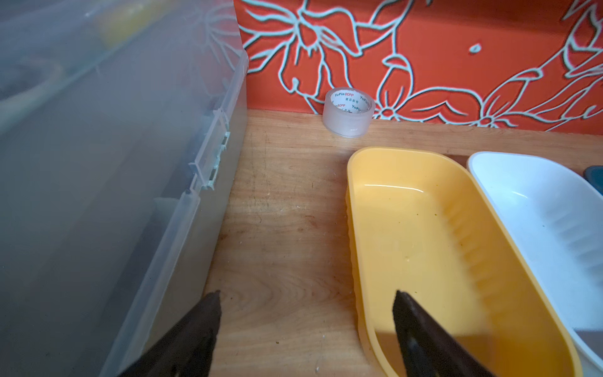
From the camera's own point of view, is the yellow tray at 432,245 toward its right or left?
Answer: right
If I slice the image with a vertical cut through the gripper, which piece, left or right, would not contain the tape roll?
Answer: left
